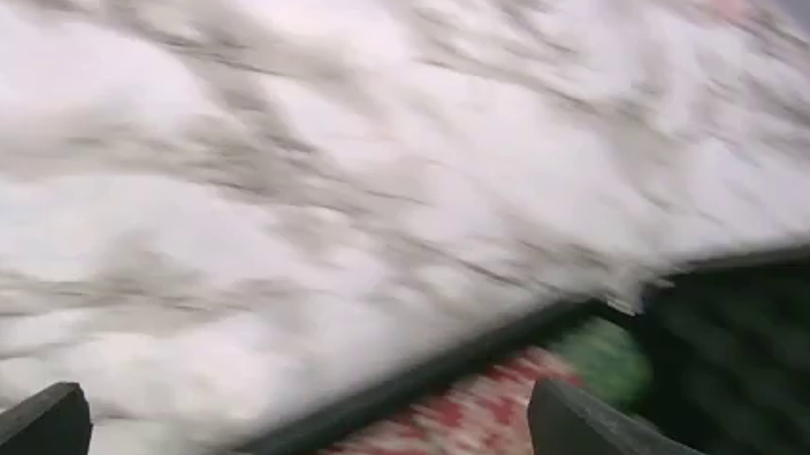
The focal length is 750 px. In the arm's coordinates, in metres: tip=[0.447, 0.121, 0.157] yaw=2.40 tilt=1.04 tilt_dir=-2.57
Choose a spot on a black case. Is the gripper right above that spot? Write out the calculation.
Black case: at (793, 362)
Spot straight below the gripper: (170, 395)
Error right in the picture ≈ 0.218 m
Error up in the picture ≈ 0.009 m
Picture right, in the arm's axes = (cos(yaw), sin(yaw)) = (cos(2.40), sin(2.40)) = (-0.737, 0.675)
Picture up, in the arm's axes = (-sin(yaw), cos(yaw)) = (-0.675, -0.737)
Move = error right × picture right + error up × picture up = 0.218 × (-0.737, 0.675) + 0.009 × (-0.675, -0.737) = (-0.167, 0.141) m
Goal = tip + move = (0.447, 0.121) + (-0.167, 0.141) = (0.280, 0.262) m
Length of the move = √((-0.167)² + 0.141²) = 0.219 m
Lined up (within 0.02 m)? 0.219 ≥ 0.02, so no
